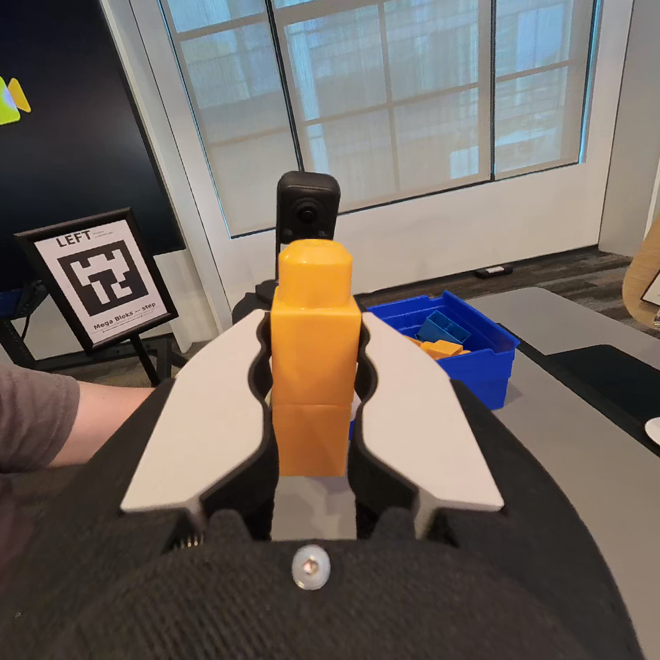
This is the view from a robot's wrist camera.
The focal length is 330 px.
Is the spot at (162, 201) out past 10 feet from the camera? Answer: No
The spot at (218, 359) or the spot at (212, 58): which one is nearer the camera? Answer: The spot at (218, 359)
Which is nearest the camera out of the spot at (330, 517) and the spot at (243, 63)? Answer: The spot at (330, 517)
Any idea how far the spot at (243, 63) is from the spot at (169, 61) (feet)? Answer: 1.7 feet
